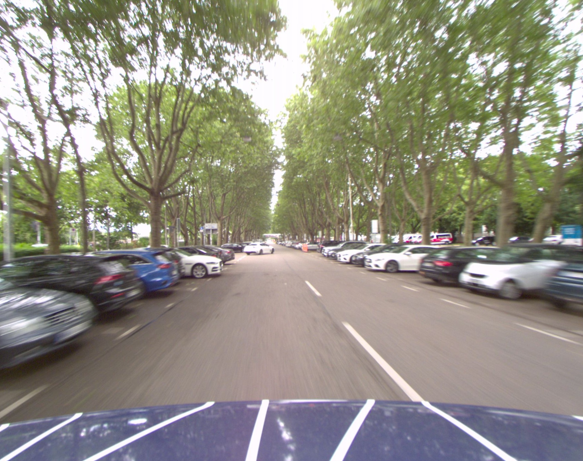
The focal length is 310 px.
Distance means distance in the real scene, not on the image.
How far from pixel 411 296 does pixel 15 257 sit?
72.4ft

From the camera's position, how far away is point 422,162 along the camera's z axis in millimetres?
21249

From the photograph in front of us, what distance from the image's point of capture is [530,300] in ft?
31.5

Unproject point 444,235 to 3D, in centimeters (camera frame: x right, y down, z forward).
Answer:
(3073, 116, 6655)

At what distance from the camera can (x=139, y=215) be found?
4291cm

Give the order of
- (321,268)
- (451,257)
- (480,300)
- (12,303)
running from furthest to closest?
(321,268) → (451,257) → (480,300) → (12,303)

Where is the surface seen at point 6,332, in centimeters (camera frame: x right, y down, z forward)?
(-340, 121, 337)

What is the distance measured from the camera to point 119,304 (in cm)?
596

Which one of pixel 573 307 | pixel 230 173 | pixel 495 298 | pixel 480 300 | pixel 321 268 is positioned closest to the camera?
pixel 573 307

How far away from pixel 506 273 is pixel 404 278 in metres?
5.67

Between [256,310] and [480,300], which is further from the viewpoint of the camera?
[480,300]

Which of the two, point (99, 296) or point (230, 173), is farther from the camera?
point (230, 173)

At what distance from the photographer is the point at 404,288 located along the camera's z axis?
452 inches

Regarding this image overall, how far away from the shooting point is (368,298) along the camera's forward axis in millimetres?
9321

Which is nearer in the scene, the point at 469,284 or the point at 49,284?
the point at 49,284

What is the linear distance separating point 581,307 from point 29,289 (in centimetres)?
1102

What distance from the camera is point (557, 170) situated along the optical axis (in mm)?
25163

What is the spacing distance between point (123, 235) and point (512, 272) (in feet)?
137

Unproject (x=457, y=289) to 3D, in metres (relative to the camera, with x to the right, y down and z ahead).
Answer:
(5.76, 2.09, 11.49)

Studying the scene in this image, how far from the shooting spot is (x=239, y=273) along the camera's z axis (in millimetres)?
15799

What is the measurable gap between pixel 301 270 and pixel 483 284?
9.46 m

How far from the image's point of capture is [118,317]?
7011 millimetres

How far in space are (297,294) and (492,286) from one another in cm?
532
